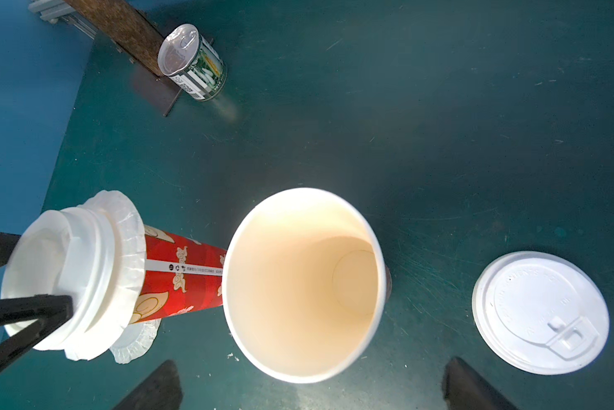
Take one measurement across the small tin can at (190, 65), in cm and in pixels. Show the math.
True size ~ 7.1 cm
Edge pixels: (172, 80), (212, 48)
Size in the image = sqrt((212 - 172)**2 + (80 - 48)**2) = 51 px
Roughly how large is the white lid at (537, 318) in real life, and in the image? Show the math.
True size ~ 8.9 cm
Edge pixels: (514, 366), (566, 261)
Size in the image = sqrt((566 - 514)**2 + (366 - 261)**2) = 117 px
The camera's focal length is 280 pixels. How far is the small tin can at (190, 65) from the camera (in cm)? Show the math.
Depth = focal length * true size / size in the image = 280 * 7.1 / 51 = 39.0 cm
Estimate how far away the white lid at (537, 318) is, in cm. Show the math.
Depth = focal length * true size / size in the image = 280 * 8.9 / 117 = 21.3 cm
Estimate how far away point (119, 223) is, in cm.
19.5
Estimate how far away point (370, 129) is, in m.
0.327
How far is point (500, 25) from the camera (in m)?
0.297
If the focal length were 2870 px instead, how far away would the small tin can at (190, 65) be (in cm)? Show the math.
Depth = focal length * true size / size in the image = 2870 * 7.1 / 51 = 399.5 cm
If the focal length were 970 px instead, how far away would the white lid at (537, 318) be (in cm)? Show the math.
Depth = focal length * true size / size in the image = 970 * 8.9 / 117 = 73.8 cm
